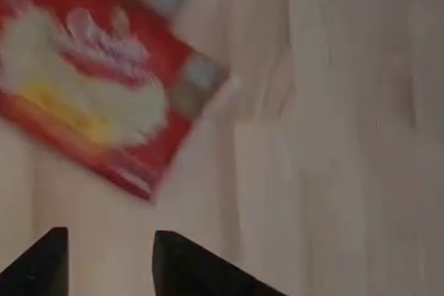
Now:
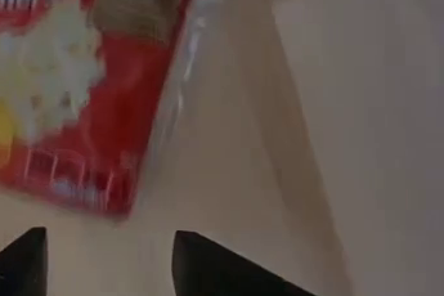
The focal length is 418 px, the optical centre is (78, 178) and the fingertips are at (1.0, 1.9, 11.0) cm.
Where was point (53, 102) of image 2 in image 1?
[134, 129]
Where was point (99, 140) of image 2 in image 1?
[153, 157]
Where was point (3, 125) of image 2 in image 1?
[102, 132]
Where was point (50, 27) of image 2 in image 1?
[145, 92]
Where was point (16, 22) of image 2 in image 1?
[127, 82]
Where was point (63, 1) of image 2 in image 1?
[155, 84]
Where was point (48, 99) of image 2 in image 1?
[132, 127]
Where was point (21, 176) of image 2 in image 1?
[105, 163]
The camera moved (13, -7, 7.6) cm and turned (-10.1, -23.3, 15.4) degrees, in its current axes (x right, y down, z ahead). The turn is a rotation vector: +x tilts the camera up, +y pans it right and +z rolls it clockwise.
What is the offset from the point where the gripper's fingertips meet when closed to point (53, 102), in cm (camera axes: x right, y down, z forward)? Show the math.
Same point in image 1: (134, 129)
Lens distortion: small
With the camera's turn undone = (134, 129) rotated by (10.1, 23.3, -15.4) degrees = (303, -4)
Parallax in x = 303 − 53 = 250 px
Pixels from centre = 303 − 78 = 225 px
Depth = (focal length × move right − pixels from centre × move ahead) ÷ parallax = (418 × 13 − 225 × 7.6) ÷ 250 = (5434 − 1710) ÷ 250 = 3724 ÷ 250 = 14.9 cm
Right of the camera = (x − centre x) × depth ÷ focal length = (53 − 78) × 14.9 ÷ 418 = -0.9 cm
Down from the camera = (y − centre y) × depth ÷ focal length = (102 − 178) × 14.9 ÷ 418 = -2.7 cm
From the fingertips = (right, down, depth) − fingertips = (-0.9, -2.7, 14.9) − (1.0, 1.9, 11.0) = (-1.9, -4.6, 3.9) cm
Between the fingers? no
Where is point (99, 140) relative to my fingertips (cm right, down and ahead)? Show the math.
Same point in image 1: (153, 157)
Lens distortion: small
With the camera's turn undone = (153, 157) rotated by (10.1, 23.3, -15.4) degrees = (336, 21)
Parallax in x = 336 − 99 = 237 px
Pixels from centre = 336 − 78 = 258 px
Depth = (focal length × move right − pixels from centre × move ahead) ÷ parallax = (418 × 13 − 258 × 7.6) ÷ 237 = (5434 − 1960.8) ÷ 237 = 3473.2 ÷ 237 = 14.7 cm
Right of the camera = (x − centre x) × depth ÷ focal length = (99 − 78) × 14.7 ÷ 418 = 0.7 cm
Down from the camera = (y − centre y) × depth ÷ focal length = (140 − 178) × 14.7 ÷ 418 = -1.3 cm
From the fingertips = (right, down, depth) − fingertips = (0.7, -1.3, 14.7) − (1.0, 1.9, 11.0) = (-0.3, -3.2, 3.7) cm
Between the fingers? no
